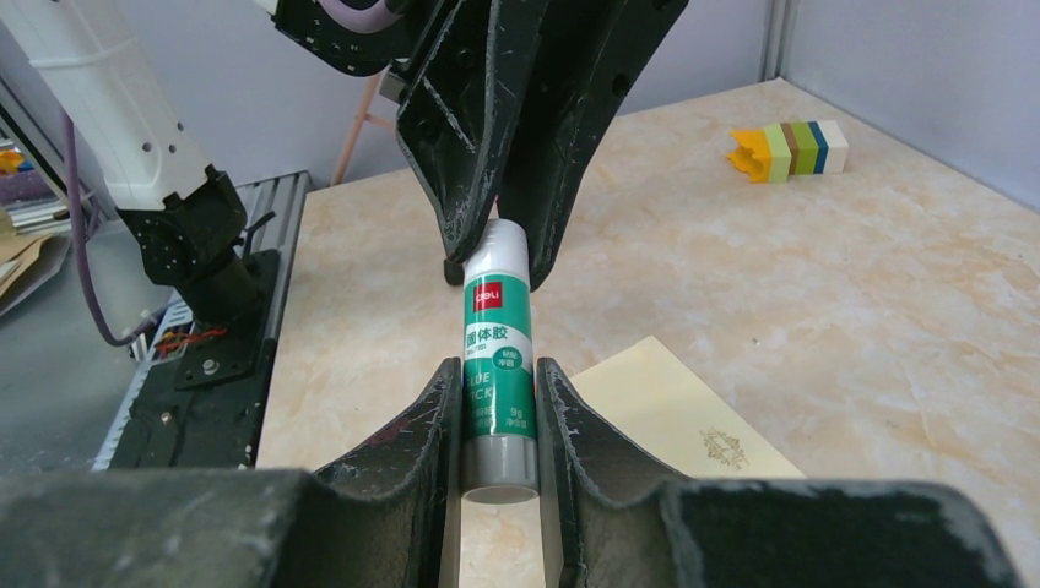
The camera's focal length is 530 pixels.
The glue stick — how wide is it in reality? Reply in plain English.
Answer:
I'd put it at 18 mm.
Taking depth into account, what's the distance between the small white cap near <499, 256> and the glue stick near <499, 423>? Reply in plain English.
Answer:
Around 51 mm.
Which of these is closer to the viewer: the small white cap near <499, 256> or the glue stick? Reply in plain English.
Answer:
That's the glue stick.
